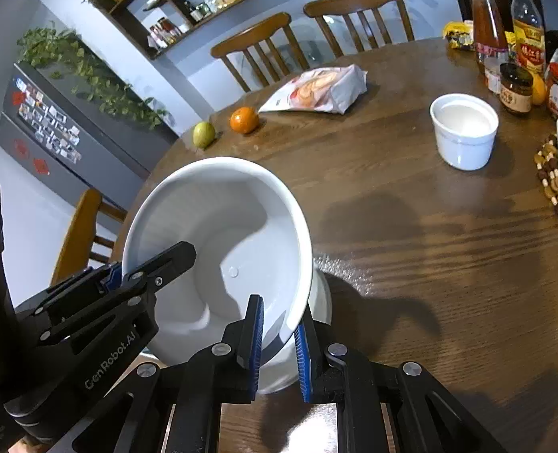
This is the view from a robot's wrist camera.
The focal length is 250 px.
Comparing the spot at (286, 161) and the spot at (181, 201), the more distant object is the spot at (286, 161).
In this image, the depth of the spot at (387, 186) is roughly 27.5cm.
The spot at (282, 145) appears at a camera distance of 41.9cm.
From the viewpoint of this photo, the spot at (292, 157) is 38.7cm away.
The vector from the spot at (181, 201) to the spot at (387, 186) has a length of 23.3cm.
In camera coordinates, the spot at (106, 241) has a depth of 67.8cm.
